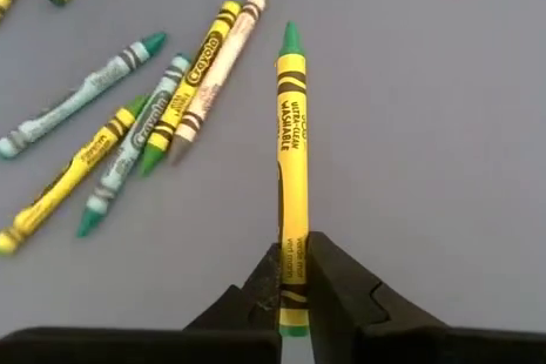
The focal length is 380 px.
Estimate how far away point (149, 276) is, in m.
0.16
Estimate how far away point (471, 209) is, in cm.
16.5
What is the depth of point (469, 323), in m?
0.16
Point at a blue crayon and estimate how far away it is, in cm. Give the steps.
Position in the image: (127, 153)
Opposite edges: (79, 236), (183, 55)
Size in pixels = √((183 − 79)² + (236 − 55)²) = 209 px
True size ≈ 9.2 cm
Depth = focal length × true size / size in pixels = 380 × 9.2 / 209 = 16.7 cm
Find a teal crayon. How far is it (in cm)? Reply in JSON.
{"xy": [140, 51], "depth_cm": 17.4}
